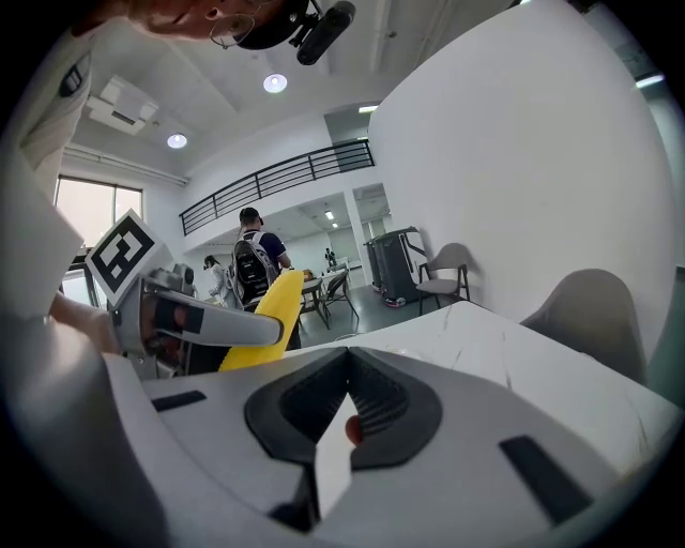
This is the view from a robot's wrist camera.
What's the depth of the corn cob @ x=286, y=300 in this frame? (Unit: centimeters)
16
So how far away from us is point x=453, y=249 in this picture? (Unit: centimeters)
154
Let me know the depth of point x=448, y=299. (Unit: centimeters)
201
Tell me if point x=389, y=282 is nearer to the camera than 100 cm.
no
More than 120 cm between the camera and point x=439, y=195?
yes
